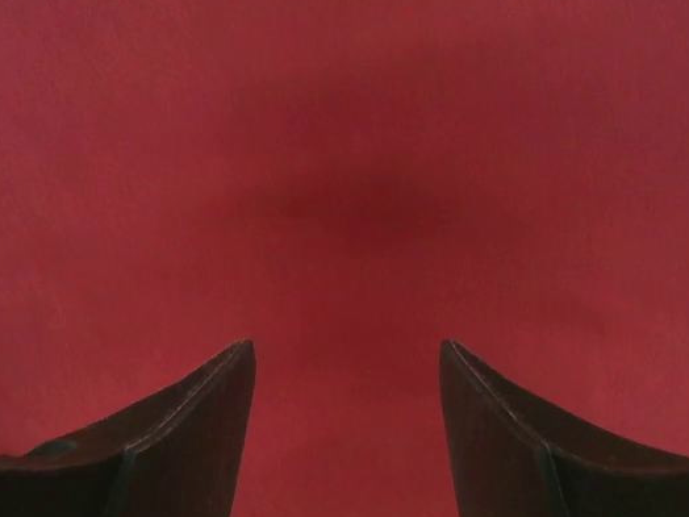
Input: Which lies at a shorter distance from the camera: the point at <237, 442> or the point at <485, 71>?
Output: the point at <237, 442>
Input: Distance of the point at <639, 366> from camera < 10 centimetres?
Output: no
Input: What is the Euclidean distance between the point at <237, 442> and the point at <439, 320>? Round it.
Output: approx. 13 centimetres
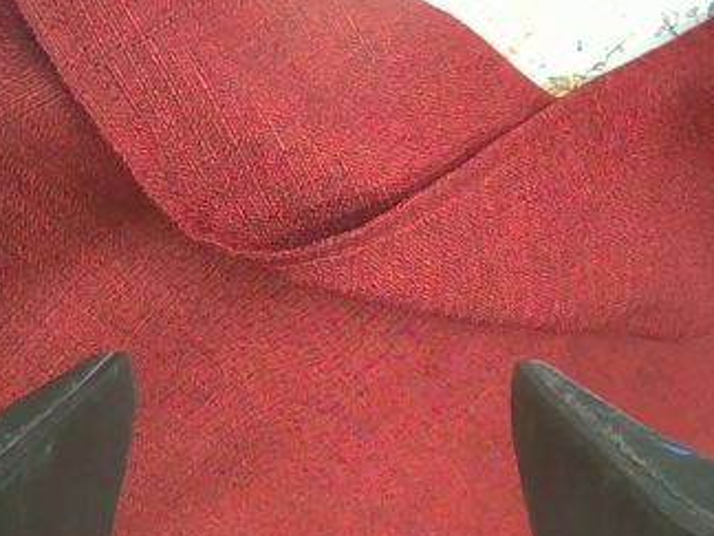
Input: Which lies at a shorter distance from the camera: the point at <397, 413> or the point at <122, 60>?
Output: the point at <122, 60>
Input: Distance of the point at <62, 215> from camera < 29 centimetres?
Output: yes
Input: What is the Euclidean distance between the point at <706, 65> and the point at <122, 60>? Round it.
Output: approx. 20 centimetres
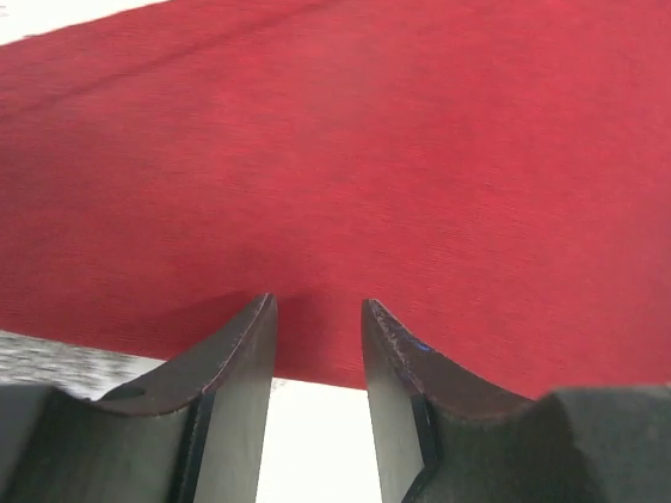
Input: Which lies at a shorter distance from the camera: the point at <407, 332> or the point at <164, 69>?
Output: the point at <407, 332>
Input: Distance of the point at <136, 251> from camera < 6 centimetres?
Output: no
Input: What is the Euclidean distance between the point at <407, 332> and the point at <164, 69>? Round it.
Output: approx. 11 centimetres
